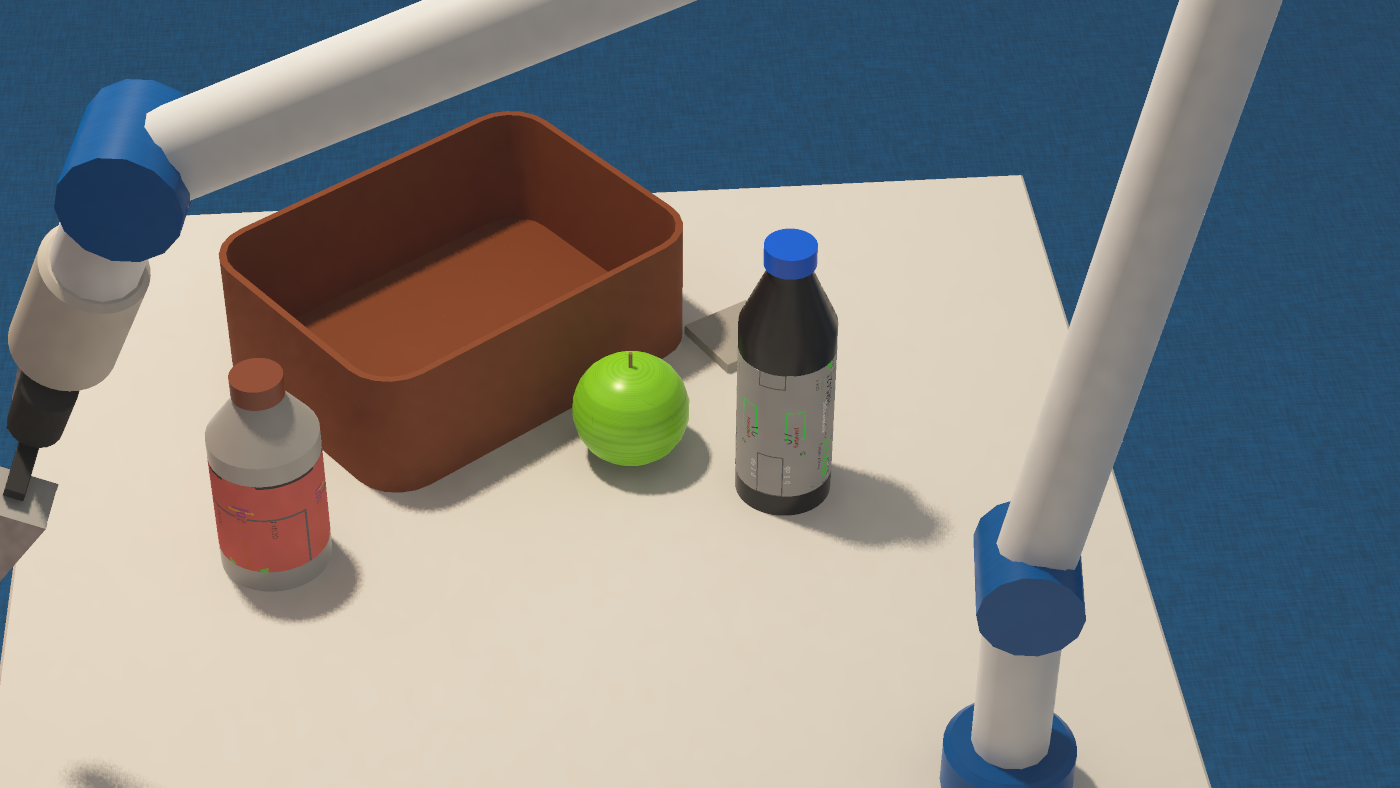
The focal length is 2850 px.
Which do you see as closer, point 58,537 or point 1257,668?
point 58,537

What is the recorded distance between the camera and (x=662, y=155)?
10.832 feet

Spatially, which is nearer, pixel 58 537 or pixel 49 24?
pixel 58 537

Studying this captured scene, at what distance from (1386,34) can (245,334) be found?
2.146 meters

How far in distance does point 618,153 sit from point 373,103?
84.71 inches

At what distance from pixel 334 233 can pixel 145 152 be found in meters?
0.628

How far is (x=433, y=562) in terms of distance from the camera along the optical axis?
5.373ft

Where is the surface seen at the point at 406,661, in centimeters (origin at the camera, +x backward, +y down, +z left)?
(-157.6, 14.8, 16.2)

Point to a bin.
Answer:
(449,284)

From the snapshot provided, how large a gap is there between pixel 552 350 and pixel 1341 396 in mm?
1481

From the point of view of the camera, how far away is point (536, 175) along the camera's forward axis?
1.860 meters

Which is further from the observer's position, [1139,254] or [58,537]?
[58,537]

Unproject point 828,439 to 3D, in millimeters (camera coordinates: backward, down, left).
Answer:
(-1653, 26, -74)

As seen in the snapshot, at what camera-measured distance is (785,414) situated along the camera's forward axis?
162.1 cm

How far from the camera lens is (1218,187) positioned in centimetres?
326.1

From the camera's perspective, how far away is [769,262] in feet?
5.169

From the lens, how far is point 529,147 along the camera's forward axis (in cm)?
184.9

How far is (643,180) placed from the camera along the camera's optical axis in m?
3.263
